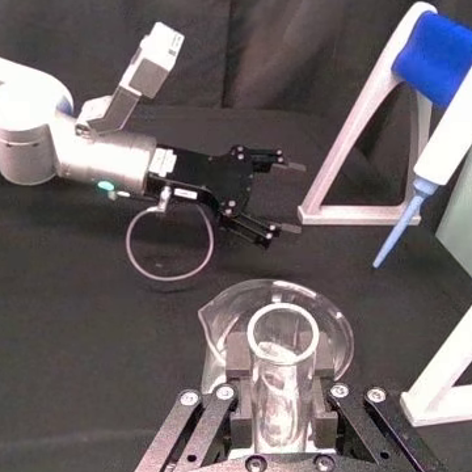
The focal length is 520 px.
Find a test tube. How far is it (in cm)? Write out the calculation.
Position in the image: (283, 333)
Opposite edges: (252, 377), (312, 377)
Apparent span = 312 - 252 = 60 px
Real span ≈ 1.9 cm
Depth = focal length · real span / apparent span = 520 · 1.9 / 60 = 16.5 cm
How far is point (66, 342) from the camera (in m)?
0.44
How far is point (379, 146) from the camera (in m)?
1.05
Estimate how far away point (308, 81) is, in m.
0.95
